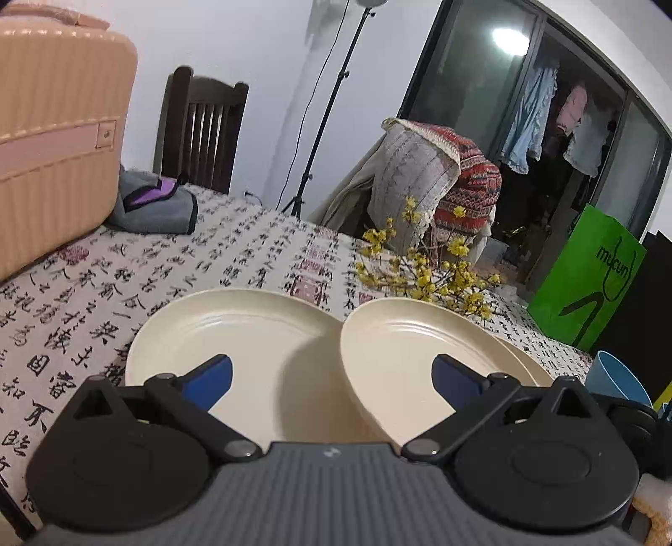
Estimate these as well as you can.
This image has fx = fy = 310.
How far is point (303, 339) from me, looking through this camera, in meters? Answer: Close to 0.290 meters.
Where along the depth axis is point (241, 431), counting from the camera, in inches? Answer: About 7.6 inches from the camera.
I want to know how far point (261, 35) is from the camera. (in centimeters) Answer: About 85.6 centimeters.
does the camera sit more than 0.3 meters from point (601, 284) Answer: Yep
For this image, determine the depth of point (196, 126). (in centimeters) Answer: Looks like 71.3 centimeters.
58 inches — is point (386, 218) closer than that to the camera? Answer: Yep
